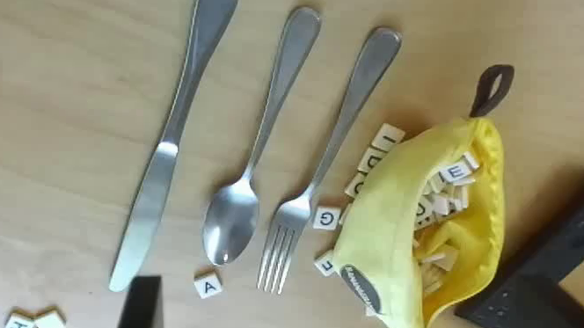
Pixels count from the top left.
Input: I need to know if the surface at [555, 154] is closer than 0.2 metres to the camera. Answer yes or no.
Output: no
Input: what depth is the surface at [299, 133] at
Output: approx. 0.474 metres
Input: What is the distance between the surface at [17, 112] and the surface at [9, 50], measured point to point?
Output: approx. 0.041 metres
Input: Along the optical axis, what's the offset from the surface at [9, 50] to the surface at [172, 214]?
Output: approx. 0.073 metres
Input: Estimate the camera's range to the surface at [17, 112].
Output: approx. 0.421 metres
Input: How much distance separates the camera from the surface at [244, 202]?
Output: approx. 0.478 metres
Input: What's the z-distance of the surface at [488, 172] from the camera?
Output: approx. 0.474 metres
